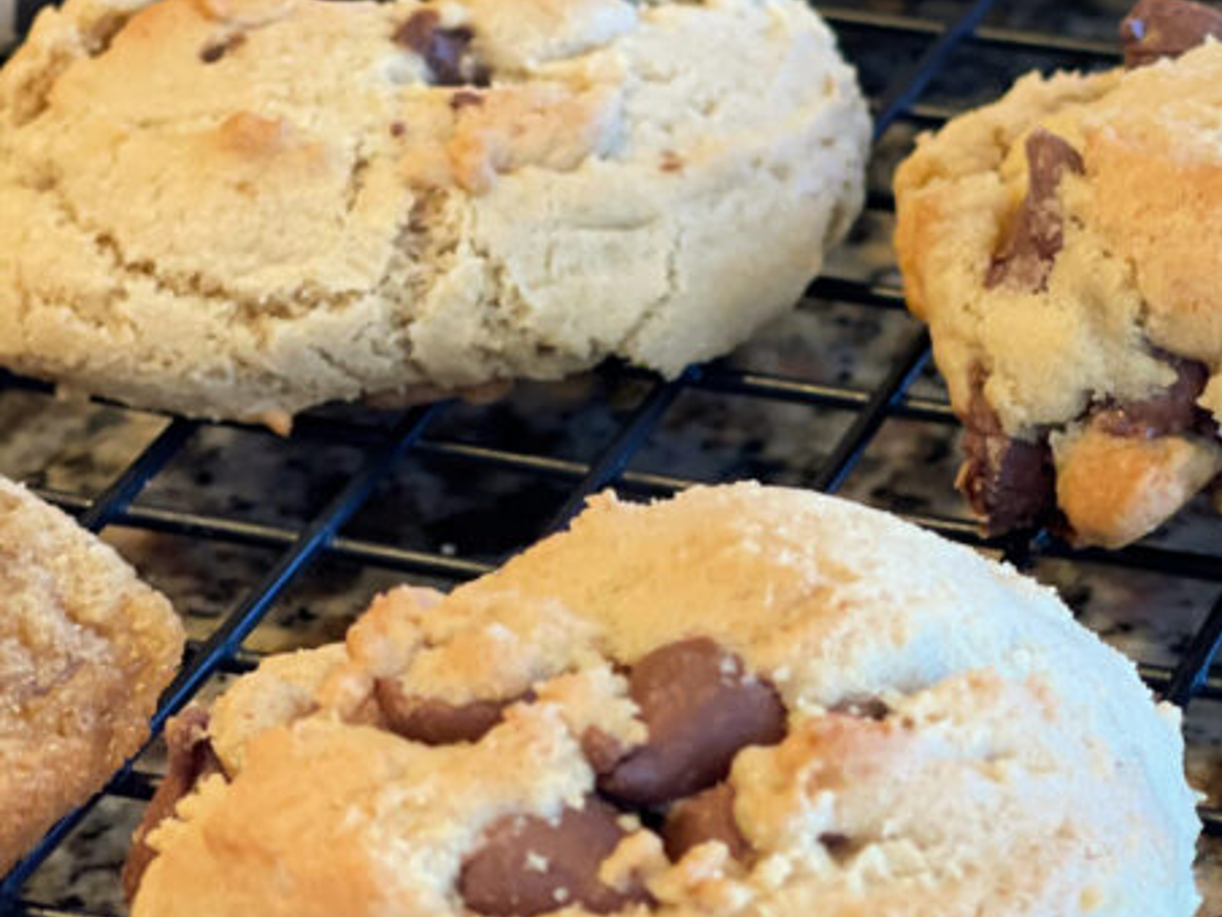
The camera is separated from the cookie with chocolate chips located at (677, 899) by 0.30m.
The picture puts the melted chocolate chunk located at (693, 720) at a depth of 0.31m.
